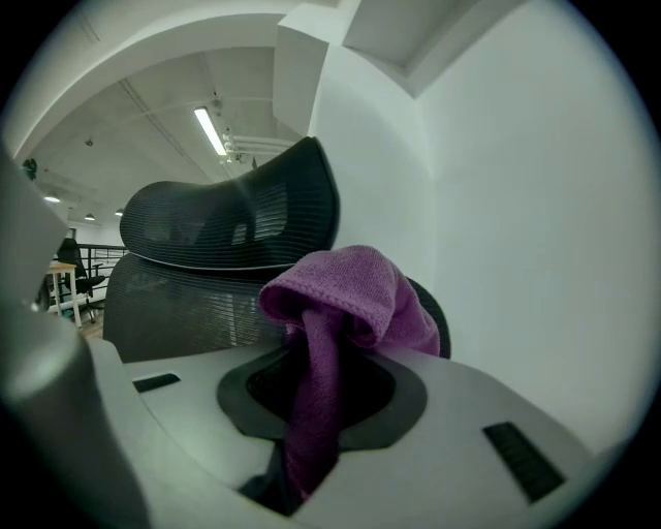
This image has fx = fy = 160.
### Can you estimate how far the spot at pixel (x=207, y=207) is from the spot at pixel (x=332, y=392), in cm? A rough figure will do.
approx. 23 cm

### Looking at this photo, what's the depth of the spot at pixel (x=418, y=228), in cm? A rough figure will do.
approx. 21 cm

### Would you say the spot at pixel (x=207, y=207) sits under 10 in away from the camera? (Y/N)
Y

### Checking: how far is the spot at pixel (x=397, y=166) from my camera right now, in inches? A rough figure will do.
approx. 8 in

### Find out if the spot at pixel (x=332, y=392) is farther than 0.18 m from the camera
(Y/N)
N

